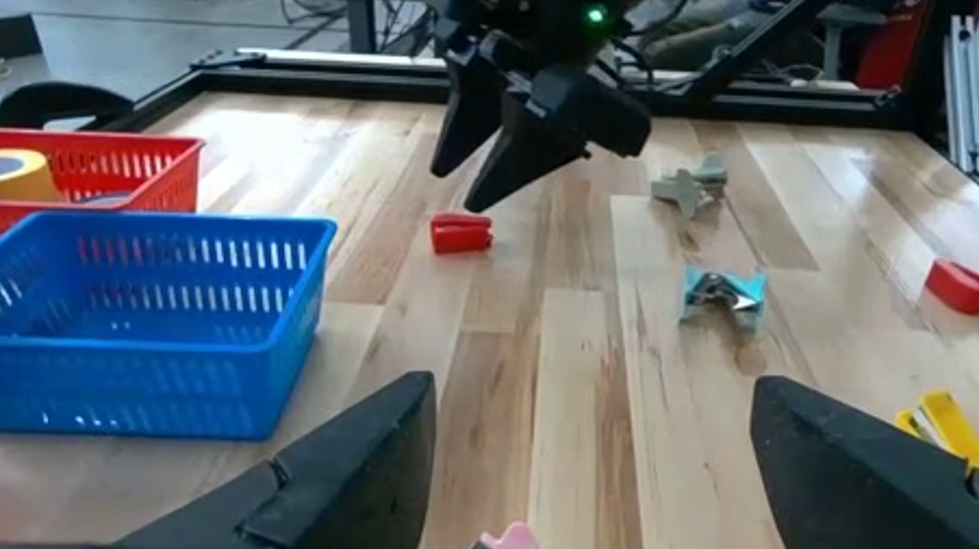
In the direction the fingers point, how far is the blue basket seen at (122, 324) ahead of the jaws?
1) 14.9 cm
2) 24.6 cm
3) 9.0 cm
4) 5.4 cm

2)

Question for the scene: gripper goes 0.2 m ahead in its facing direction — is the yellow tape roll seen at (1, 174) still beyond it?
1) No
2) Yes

2)

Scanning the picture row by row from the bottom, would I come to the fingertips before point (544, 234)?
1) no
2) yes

2)

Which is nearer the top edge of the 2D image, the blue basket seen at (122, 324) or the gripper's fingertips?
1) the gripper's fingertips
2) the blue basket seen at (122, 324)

2)

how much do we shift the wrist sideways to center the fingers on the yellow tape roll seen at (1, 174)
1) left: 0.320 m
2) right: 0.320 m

1)

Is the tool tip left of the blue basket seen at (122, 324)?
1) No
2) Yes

1)

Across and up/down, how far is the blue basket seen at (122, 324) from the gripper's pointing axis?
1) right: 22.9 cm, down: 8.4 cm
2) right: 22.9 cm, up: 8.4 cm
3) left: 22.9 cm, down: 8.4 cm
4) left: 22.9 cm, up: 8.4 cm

3)

